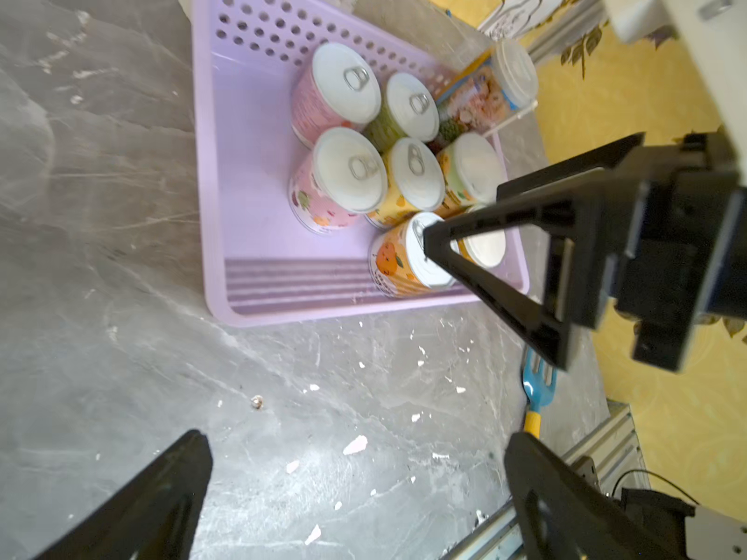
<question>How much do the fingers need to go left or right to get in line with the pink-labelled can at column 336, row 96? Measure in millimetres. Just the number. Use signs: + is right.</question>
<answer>-15</answer>
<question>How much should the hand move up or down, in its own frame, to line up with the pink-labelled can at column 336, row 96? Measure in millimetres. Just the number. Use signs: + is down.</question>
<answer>-93</answer>
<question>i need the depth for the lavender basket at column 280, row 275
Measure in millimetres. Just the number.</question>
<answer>288</answer>
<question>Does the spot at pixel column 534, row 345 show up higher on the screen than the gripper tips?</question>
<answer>yes</answer>
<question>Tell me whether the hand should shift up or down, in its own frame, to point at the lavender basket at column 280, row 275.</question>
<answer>down</answer>
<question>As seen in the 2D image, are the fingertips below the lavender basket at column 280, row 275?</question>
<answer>yes</answer>
